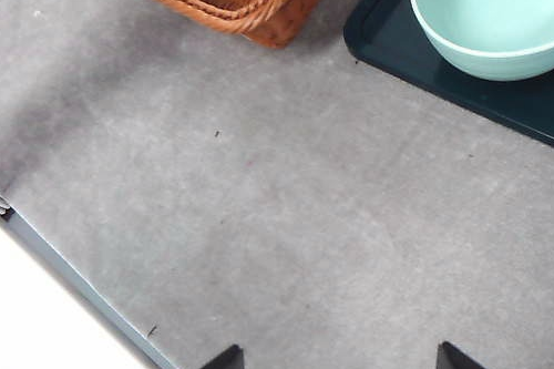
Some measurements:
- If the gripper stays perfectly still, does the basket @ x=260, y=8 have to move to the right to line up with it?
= yes
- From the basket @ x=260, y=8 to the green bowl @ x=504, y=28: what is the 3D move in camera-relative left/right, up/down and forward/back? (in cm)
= 16.4 right, 1.3 down, 0.0 forward
